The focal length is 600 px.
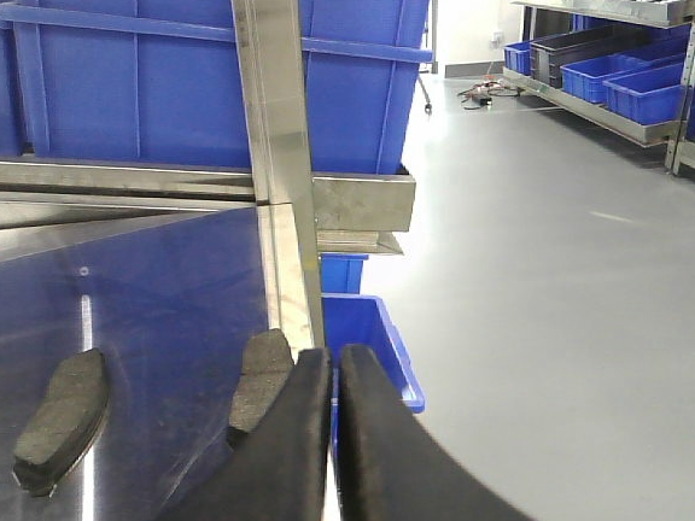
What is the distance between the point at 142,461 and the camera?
0.324m

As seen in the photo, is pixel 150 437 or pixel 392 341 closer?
pixel 150 437

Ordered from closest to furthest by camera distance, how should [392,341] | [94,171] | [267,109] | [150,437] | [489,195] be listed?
[150,437]
[267,109]
[94,171]
[392,341]
[489,195]

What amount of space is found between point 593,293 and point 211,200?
164.6 centimetres

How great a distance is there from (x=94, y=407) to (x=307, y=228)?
356 millimetres

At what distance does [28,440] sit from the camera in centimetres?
32.1

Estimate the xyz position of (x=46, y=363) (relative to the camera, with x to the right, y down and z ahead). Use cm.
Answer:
(-20.3, 7.0, 40.1)

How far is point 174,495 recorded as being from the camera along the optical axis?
303mm

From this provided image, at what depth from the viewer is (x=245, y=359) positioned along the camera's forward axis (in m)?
0.377

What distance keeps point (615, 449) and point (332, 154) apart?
107.7 cm

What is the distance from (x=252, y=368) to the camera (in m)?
0.369

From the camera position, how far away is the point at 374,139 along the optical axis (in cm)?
73.7

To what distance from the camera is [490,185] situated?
2891mm

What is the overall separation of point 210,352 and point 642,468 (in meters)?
1.261

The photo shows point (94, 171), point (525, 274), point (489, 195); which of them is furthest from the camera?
point (489, 195)

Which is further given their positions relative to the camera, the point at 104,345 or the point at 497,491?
the point at 497,491

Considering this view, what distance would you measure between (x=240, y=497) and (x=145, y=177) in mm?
651

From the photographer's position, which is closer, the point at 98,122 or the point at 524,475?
the point at 98,122

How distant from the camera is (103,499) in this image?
0.302m

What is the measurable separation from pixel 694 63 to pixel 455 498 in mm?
3218

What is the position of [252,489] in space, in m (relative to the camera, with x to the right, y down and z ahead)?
(-0.011, 0.027, 0.070)

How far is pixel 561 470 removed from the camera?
1.353m

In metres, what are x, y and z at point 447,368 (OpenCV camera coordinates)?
(0.278, 0.303, 1.683)
